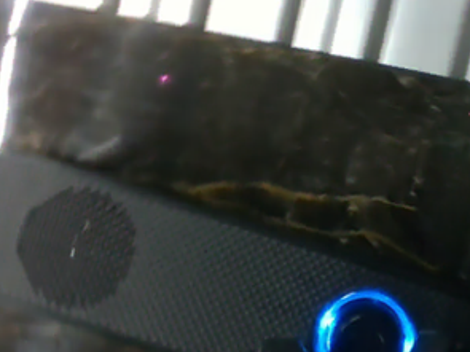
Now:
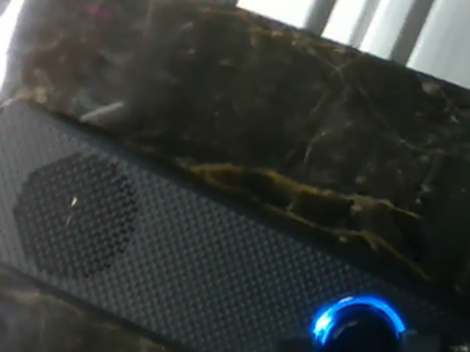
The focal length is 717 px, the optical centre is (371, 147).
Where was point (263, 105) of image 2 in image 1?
[247, 121]
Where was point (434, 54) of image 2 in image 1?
[404, 48]
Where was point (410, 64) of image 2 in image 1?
[383, 60]
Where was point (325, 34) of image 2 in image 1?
[295, 43]
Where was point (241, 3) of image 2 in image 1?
[209, 27]
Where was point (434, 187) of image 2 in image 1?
[425, 177]
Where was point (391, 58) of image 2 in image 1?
[363, 57]
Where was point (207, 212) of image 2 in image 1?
[198, 229]
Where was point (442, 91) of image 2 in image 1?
[418, 82]
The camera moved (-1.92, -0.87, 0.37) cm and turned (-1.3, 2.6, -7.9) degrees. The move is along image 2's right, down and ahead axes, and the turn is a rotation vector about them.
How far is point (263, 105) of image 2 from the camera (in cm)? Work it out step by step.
In image 1: (247, 121)
Lens distortion: small
With the camera's turn undone = (247, 121) rotated by (1.3, -2.6, 7.9) degrees = (219, 85)
Shift in x = 219 - 263 = -44 px
Pixels from centre = 219 - 371 = -152 px
Depth = (focal length * move right - pixels from centre * move ahead) / shift = (717 * (-1.92) - (-152) * 0.37) / (-44) = (-1376.64 - (-56.24)) / (-44) = -1320.4 / (-44) = 30.0 cm
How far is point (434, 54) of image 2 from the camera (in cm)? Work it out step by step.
In image 1: (404, 48)
Lens distortion: small
With the camera's turn undone = (404, 48) rotated by (1.3, -2.6, 7.9) degrees = (386, 35)
Shift in x = 386 - 434 = -48 px
Pixels from centre = 386 - 371 = 15 px
Depth = (focal length * move right - pixels from centre * move ahead) / shift = (717 * (-1.92) - 15 * 0.37) / (-48) = (-1376.64 - 5.55) / (-48) = -1382.19 / (-48) = 28.8 cm
